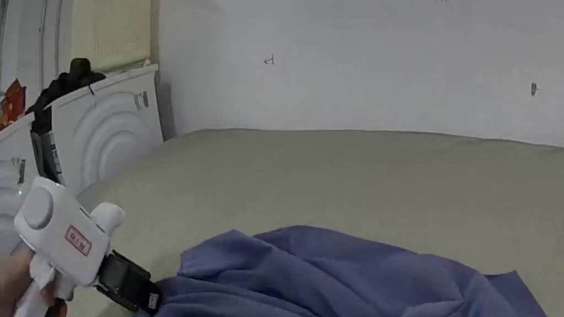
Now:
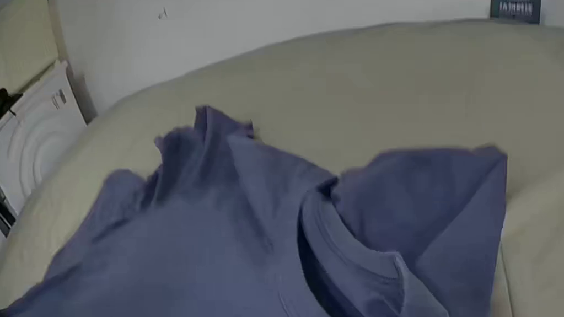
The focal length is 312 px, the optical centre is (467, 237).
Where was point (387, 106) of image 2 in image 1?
[552, 256]
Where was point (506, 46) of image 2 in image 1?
out of view
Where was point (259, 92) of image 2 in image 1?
[398, 195]
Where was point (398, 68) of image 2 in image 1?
[538, 206]
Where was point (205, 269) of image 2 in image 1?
out of view
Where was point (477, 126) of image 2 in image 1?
out of view
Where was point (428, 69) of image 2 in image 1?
out of view
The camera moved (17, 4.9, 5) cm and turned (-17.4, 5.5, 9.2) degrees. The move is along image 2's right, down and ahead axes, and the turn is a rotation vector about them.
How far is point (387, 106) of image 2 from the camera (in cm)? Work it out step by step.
Match in image 1: (552, 256)
Lens distortion: too large to triangulate
Estimated depth ~ 36.8 cm
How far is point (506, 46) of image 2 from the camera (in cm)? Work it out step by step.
Match in image 1: out of view, so can't triangulate
Estimated depth ~ 57.6 cm
